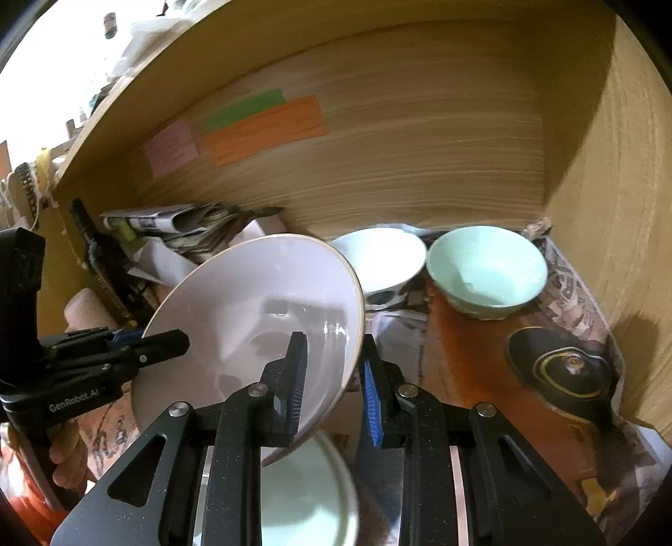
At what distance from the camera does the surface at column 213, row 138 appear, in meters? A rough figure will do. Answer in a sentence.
In camera coordinates, the surface at column 213, row 138 has a depth of 0.37 m.
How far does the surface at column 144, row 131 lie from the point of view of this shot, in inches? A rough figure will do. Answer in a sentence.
The distance from the camera to the surface at column 144, row 131 is 13 in.
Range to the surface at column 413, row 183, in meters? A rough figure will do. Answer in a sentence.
The camera is separated from the surface at column 413, row 183 by 0.37 m.
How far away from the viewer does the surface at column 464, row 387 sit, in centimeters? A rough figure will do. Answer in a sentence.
Relative to the camera, the surface at column 464, row 387 sits at a depth of 19 cm.
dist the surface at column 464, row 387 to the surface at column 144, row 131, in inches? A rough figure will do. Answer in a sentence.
The surface at column 144, row 131 lies at a distance from the surface at column 464, row 387 of about 24 in.
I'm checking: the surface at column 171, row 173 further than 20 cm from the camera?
yes
